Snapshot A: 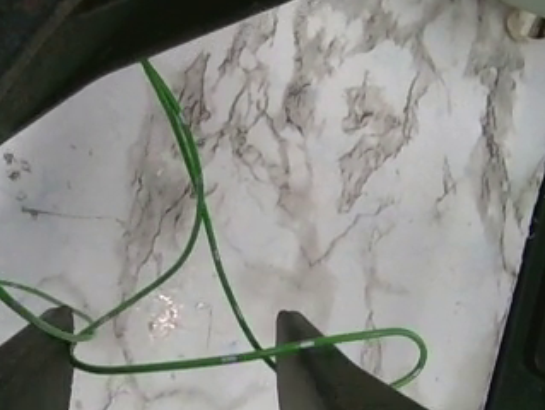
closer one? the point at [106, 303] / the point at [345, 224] The point at [106, 303]
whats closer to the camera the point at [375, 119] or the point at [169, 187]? The point at [169, 187]
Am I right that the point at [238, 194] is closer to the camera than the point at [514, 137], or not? Yep
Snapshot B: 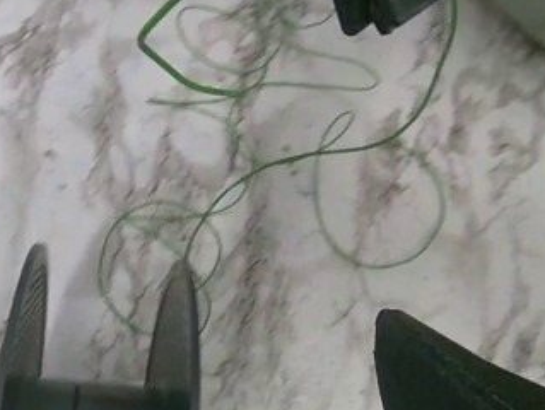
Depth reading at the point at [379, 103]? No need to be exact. 53 cm
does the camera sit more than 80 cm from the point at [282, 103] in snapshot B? Nope
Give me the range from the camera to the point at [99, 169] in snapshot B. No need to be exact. 45 cm
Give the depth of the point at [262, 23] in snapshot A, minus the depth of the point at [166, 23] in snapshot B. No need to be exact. -17 cm
